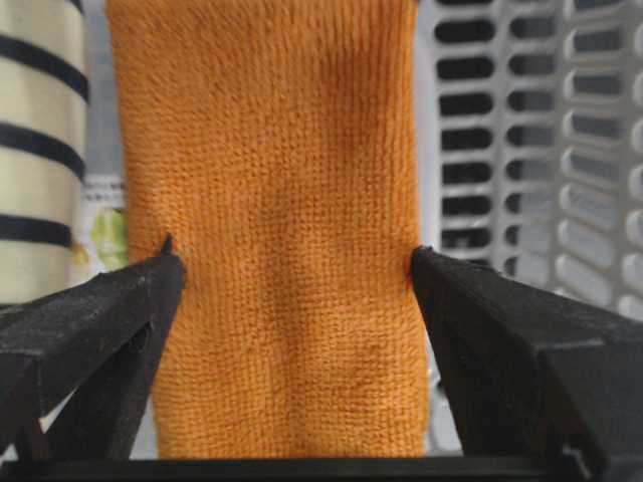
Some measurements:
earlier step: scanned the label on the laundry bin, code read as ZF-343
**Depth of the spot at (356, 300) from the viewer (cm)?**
Roughly 16.5 cm.

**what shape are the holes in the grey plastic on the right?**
elongated slots with rounded ends

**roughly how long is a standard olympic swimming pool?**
50 metres

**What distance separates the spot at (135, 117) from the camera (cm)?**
Roughly 16.0 cm.

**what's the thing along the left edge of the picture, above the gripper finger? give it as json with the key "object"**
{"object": "cream fabric item with dark stripes"}

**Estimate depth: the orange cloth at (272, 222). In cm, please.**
Roughly 16.3 cm.

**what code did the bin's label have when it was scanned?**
the label's code was ZF-343.

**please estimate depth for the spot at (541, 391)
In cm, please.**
Roughly 9.6 cm.

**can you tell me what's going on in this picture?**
two dark gripper fingers are on either side of a piece of orange fabric, with a striped item on the left and a grey plastic basket with slots on the right.

